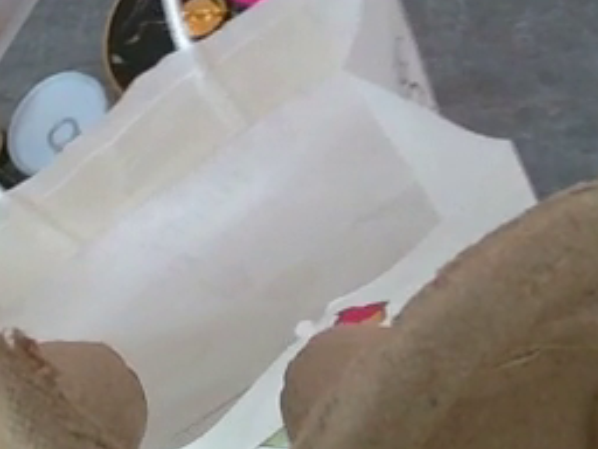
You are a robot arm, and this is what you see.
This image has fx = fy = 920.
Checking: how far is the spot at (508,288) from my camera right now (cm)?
7.4 cm
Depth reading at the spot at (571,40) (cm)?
54.7 cm
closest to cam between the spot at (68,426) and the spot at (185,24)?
the spot at (68,426)
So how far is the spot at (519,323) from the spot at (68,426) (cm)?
3.7 cm
